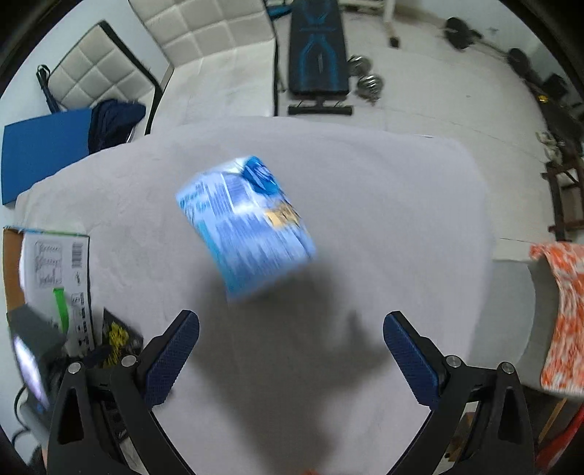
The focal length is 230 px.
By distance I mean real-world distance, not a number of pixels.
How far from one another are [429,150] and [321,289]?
14.6 cm

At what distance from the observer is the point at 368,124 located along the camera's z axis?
86.1cm

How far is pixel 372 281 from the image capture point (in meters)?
0.15

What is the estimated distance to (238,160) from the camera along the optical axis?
0.15m

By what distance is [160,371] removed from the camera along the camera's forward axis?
0.216 ft

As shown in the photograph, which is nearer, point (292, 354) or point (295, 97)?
point (292, 354)

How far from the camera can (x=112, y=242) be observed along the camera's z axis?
0.19 m

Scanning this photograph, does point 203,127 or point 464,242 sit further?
point 203,127

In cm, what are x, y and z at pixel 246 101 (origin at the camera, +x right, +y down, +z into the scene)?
(-11.7, -38.9, 49.4)

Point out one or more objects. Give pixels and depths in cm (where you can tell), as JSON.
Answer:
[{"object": "blue folder", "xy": [40, 150]}, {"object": "orange cloth", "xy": [562, 311]}, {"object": "blue tissue pack", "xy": [248, 227], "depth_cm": 13.5}]

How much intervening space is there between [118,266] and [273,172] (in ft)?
0.61

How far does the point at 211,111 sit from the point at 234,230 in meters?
0.56

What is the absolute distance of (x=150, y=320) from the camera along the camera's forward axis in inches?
7.11

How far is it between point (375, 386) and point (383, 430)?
0.06 meters

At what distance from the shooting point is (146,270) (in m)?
0.18

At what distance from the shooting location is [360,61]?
2.565 feet

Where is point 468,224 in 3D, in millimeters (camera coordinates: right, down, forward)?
(148, -20, 145)

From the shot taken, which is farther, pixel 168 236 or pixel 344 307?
pixel 168 236
